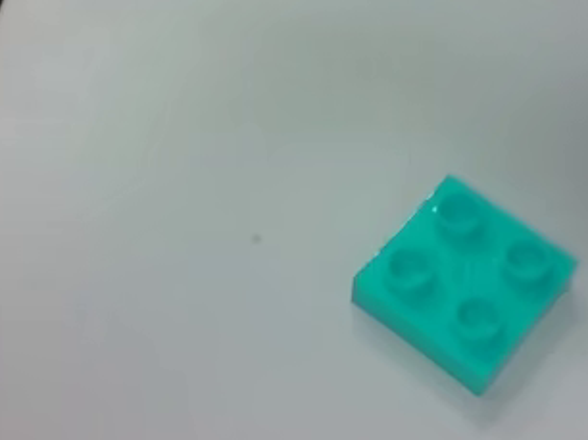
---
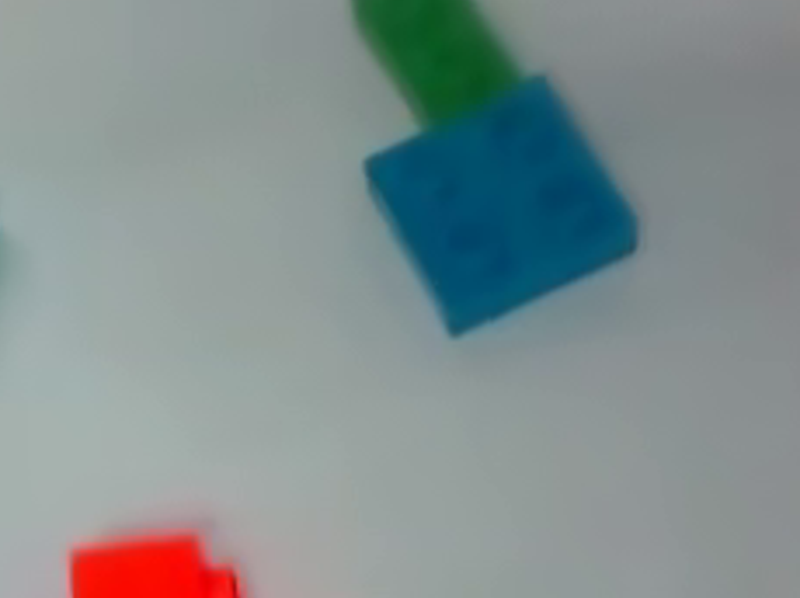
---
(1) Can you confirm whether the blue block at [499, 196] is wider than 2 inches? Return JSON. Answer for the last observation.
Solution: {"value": false}
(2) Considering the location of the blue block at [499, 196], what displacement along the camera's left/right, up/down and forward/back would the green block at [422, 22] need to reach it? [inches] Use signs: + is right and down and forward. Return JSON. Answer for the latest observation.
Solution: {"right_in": 0.3, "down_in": 1.2, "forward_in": -0.8}
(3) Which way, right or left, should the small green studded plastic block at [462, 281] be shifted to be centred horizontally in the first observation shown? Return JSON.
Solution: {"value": "left"}
